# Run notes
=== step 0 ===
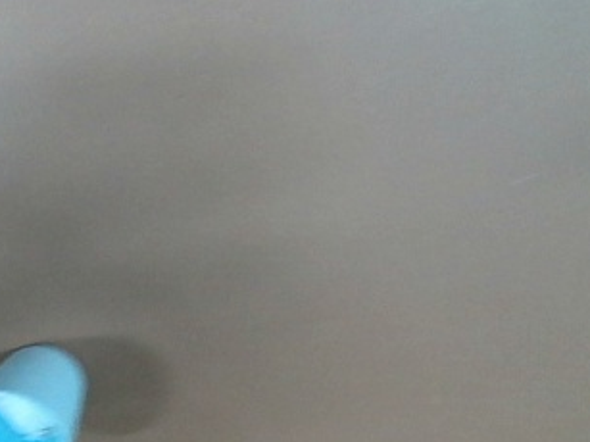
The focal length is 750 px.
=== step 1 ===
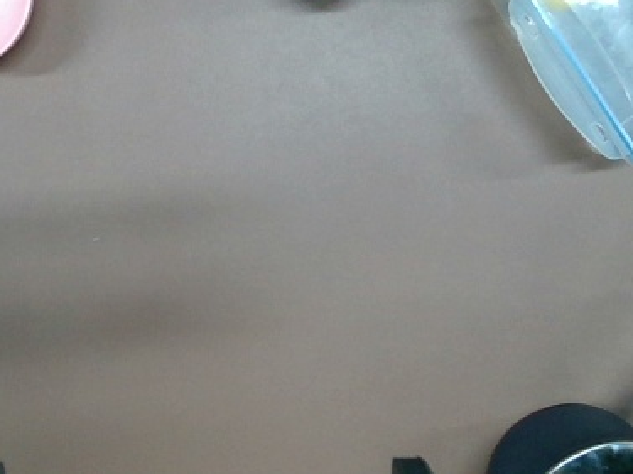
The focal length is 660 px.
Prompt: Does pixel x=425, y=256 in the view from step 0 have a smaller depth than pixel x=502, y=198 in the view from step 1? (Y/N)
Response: Y

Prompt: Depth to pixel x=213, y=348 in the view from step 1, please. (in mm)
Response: 595 mm

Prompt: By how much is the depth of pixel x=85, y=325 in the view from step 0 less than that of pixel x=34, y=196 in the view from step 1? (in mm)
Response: 74 mm

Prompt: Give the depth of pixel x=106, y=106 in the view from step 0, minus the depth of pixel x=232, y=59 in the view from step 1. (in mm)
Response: -118 mm

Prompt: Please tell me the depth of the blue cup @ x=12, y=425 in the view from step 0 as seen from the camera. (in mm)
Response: 464 mm

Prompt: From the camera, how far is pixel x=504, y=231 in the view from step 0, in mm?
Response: 463 mm

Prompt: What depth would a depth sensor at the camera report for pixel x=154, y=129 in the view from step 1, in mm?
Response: 551 mm

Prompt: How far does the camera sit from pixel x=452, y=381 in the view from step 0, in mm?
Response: 493 mm

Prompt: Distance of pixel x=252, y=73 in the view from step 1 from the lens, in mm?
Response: 553 mm

